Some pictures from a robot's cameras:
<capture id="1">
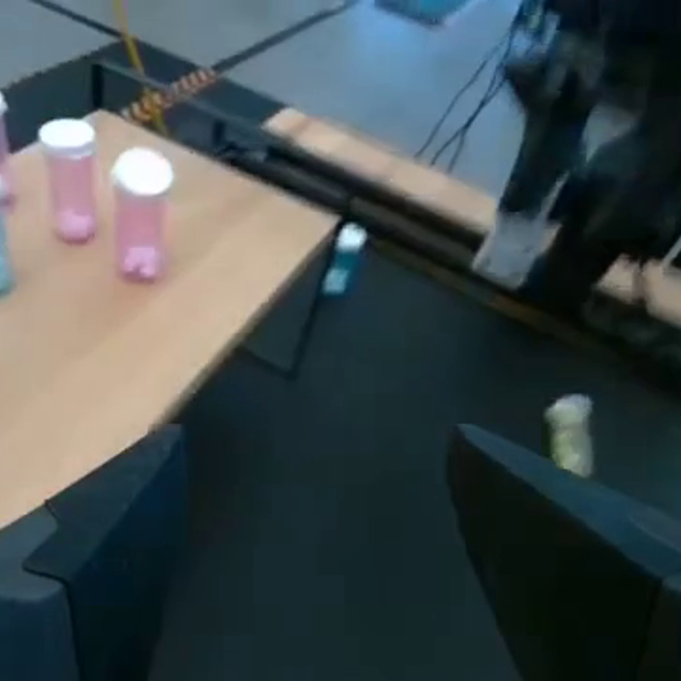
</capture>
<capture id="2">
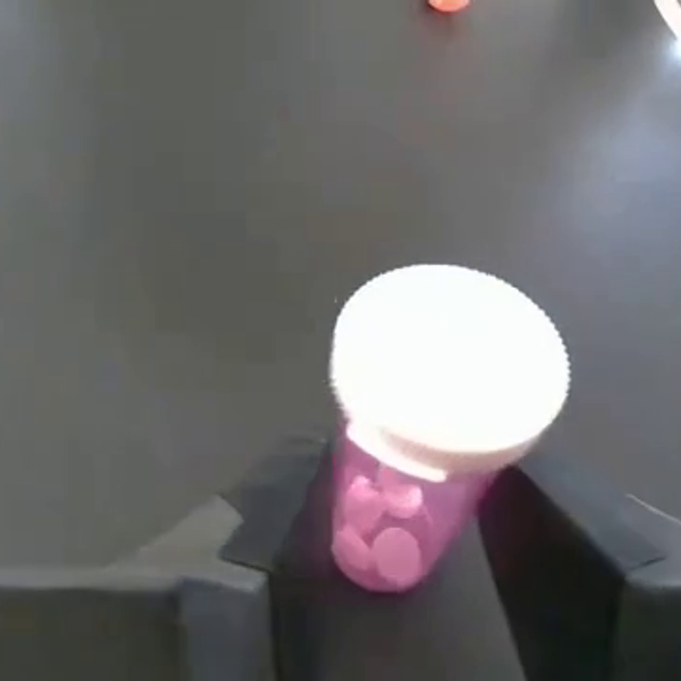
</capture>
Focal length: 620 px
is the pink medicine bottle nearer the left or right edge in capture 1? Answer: left
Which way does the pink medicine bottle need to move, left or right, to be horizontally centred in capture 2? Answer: left
